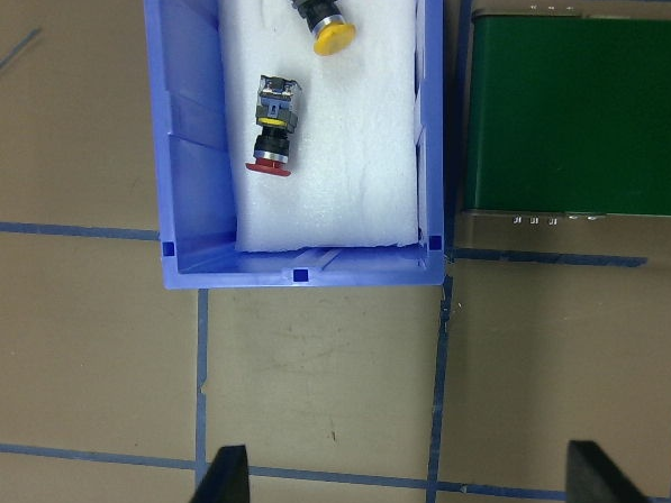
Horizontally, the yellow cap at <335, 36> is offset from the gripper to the left.
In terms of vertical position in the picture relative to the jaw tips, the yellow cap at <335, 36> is further up.
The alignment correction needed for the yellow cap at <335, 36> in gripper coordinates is 35 mm to the left and 220 mm up.
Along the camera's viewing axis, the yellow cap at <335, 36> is 429 mm out.
